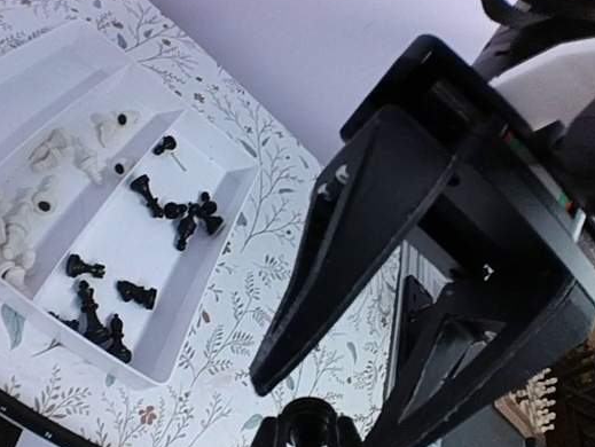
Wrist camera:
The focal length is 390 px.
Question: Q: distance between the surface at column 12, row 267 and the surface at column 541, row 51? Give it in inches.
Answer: 12.0 in

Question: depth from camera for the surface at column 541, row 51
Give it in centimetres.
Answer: 10.8 cm

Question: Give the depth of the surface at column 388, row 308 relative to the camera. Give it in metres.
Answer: 0.525 m

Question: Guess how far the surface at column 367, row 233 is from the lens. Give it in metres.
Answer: 0.089 m

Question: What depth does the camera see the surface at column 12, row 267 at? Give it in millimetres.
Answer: 211 mm

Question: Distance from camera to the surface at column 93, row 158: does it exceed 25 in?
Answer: no

